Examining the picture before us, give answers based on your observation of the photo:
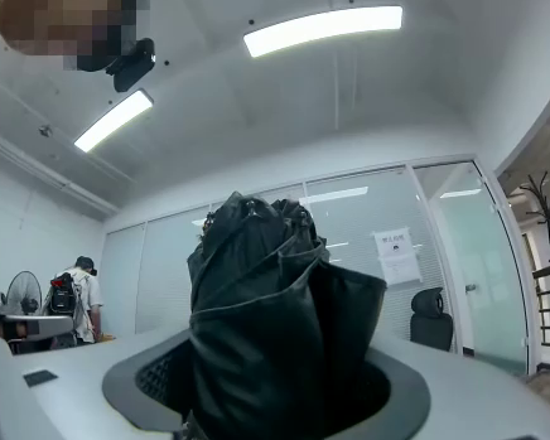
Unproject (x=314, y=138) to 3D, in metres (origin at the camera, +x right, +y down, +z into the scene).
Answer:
(0.470, -0.967, 2.165)

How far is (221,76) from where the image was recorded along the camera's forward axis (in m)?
1.97

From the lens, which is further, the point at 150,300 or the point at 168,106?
the point at 168,106

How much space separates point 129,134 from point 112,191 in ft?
4.42

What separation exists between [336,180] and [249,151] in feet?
3.74

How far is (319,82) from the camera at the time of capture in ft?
6.95

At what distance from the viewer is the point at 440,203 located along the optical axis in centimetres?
153.7

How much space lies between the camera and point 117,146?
2506mm

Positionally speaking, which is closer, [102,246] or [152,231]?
[152,231]

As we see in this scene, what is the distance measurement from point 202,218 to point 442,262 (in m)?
2.43

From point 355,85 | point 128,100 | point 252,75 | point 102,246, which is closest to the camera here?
point 128,100

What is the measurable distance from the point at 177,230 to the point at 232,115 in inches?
67.51

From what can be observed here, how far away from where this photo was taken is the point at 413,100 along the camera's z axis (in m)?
2.04

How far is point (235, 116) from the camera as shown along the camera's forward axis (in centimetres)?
248.7

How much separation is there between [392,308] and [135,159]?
13.362 feet

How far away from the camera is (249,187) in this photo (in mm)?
2120

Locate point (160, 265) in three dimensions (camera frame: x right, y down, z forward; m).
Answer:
(-1.360, 0.530, 2.020)

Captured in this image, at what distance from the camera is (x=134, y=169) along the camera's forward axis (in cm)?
298.1

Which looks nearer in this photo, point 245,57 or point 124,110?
point 124,110

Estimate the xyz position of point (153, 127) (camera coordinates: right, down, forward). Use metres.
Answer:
(-1.783, -1.400, 2.413)

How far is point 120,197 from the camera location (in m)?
2.84

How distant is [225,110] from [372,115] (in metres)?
1.89

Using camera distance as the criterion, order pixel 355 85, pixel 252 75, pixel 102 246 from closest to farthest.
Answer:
pixel 355 85
pixel 252 75
pixel 102 246
